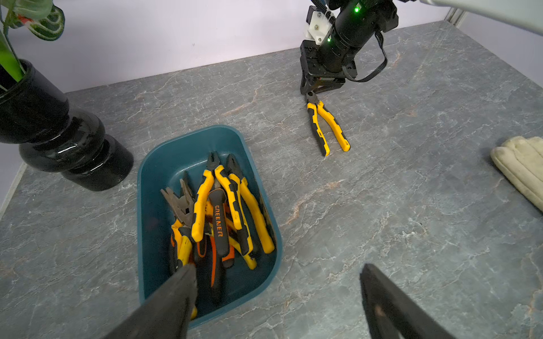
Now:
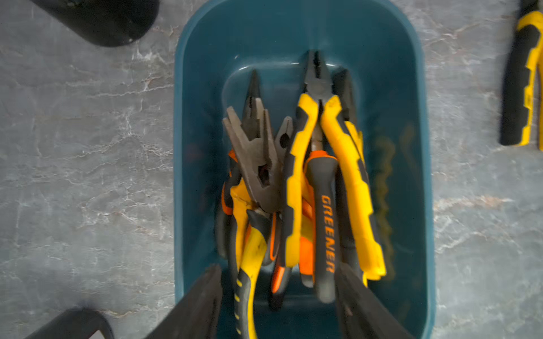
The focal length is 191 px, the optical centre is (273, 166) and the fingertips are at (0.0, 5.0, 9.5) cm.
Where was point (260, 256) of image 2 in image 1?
[185, 247]
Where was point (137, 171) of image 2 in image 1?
[120, 250]
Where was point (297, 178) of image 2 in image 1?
[200, 202]
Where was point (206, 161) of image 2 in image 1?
[161, 224]
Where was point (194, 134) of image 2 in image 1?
[154, 213]
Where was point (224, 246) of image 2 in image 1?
[173, 264]
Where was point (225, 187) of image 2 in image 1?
[172, 231]
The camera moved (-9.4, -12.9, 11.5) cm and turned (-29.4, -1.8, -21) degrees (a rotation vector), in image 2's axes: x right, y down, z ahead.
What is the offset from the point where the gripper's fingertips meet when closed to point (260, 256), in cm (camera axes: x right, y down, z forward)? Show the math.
In image 1: (185, 247)
Lens distortion: small
With the camera's turn undone = (185, 247) rotated by (29.4, 1.8, 21) degrees = (191, 113)
Disparity in y = 113 - 256 = -143 px
Pixels from centre = 113 - 166 = -53 px
Depth = (focal length * move down - pixels from centre * move ahead) / disparity = (191 * (-12.9) - (-53) * 11.5) / (-143) = (-2463.9 - (-609.5)) / (-143) = -1854.4 / (-143) = 13.0 cm
Right of the camera: about -0.9 cm
Down from the camera: about 5.7 cm
Offset = (right, down, depth) - fingertips = (-0.9, 5.7, 13.0) - (0.0, 5.0, 9.5) = (-0.9, 0.7, 3.5) cm
Would the fingertips close on that exact spot? no
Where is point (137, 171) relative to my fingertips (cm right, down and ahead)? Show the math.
In image 1: (120, 250)
Lens distortion: small, but non-square pixels can throw off triangulation
Depth: about 18.7 cm
Right of the camera = (x - centre x) * depth / focal length = (137 - 273) * 18.7 / 191 = -13.3 cm
Down from the camera = (y - centre y) * depth / focal length = (171 - 166) * 18.7 / 191 = 0.5 cm
Offset = (right, down, depth) - fingertips = (-13.3, 0.5, 18.7) - (0.0, 5.0, 9.5) = (-13.3, -4.5, 9.2) cm
Would the fingertips close on that exact spot? no
